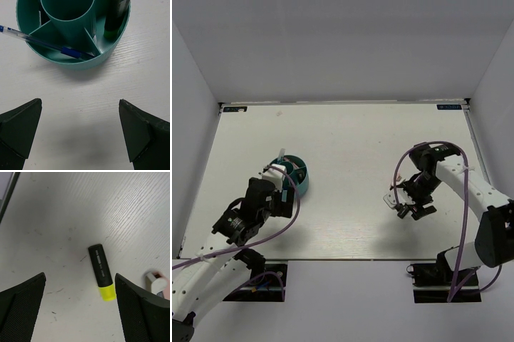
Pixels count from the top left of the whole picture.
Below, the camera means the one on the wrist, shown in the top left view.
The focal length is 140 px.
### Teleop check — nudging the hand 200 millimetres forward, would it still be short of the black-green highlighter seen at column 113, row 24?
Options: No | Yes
No

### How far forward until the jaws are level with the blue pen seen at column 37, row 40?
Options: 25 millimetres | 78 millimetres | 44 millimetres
78 millimetres

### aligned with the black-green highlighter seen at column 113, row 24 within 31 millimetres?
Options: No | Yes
No

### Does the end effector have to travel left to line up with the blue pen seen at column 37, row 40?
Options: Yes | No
Yes

